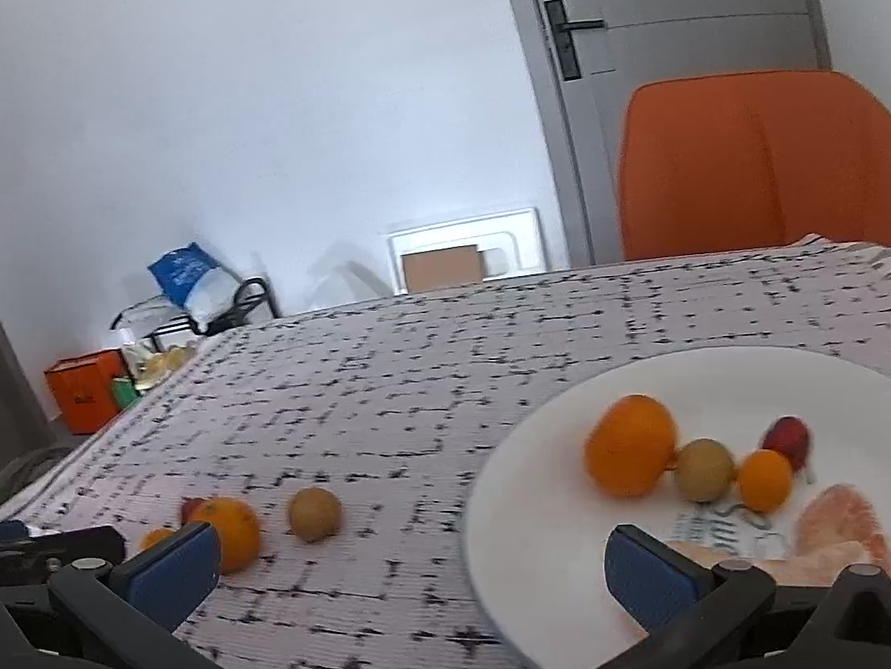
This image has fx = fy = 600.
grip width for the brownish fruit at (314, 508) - 0.026 metres
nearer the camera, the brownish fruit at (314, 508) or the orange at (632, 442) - the orange
